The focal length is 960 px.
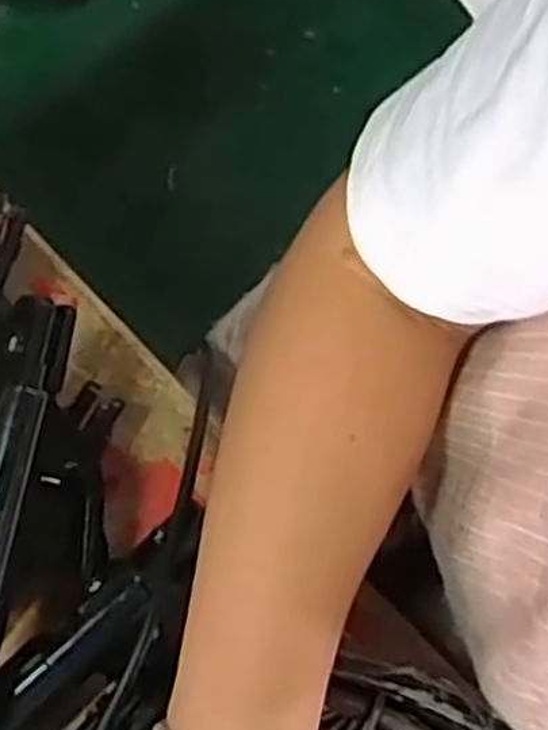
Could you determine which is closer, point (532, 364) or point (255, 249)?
point (532, 364)

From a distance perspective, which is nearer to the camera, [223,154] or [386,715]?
[386,715]

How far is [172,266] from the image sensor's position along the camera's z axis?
49.32 inches

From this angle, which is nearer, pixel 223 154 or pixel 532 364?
pixel 532 364

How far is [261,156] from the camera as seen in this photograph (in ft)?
4.36

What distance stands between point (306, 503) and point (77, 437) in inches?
5.47

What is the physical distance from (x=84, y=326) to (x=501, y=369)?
21.8 centimetres

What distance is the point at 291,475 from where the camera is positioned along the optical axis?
1.063ft

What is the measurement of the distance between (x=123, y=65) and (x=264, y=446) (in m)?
1.10

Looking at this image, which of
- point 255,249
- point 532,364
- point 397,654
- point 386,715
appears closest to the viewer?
point 532,364

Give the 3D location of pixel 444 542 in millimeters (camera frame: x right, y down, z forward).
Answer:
(63, 67, 373)

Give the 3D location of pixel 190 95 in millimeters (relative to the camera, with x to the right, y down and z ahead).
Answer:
(-119, -380, 1324)

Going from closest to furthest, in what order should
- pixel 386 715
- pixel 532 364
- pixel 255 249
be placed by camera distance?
pixel 532 364 < pixel 386 715 < pixel 255 249

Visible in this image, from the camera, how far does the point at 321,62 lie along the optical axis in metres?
1.36

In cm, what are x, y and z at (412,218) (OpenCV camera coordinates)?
(4.1, -4.4, 29.1)

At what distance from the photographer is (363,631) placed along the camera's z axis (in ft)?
1.51

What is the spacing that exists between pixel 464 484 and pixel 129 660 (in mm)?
164

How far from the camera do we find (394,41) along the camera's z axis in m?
1.37

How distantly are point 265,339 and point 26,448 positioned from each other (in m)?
0.12

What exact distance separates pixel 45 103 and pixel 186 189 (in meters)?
0.22

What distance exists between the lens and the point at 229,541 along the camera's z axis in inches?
12.62

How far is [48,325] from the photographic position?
0.40 m

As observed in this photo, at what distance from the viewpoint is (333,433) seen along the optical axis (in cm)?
32.5
